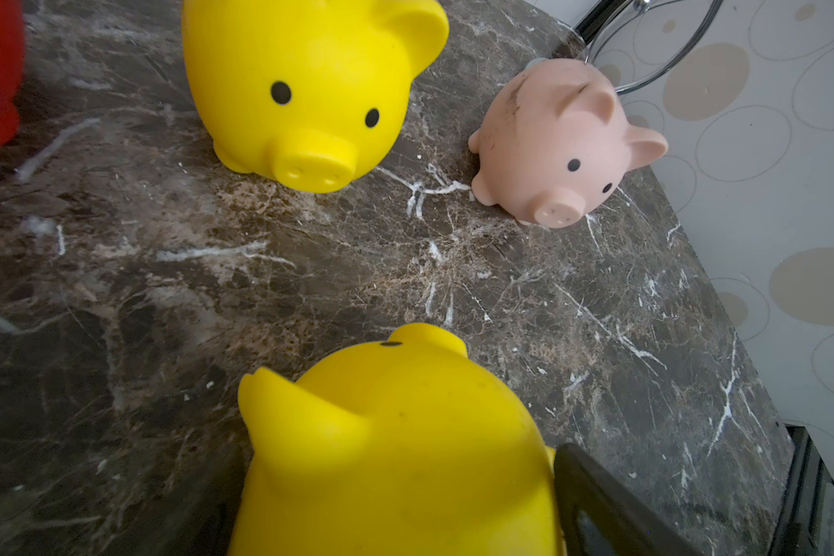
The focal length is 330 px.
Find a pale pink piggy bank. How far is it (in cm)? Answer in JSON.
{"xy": [556, 142], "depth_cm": 21.1}
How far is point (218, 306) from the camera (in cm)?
15.2
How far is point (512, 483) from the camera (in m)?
0.079
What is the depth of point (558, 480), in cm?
9.3
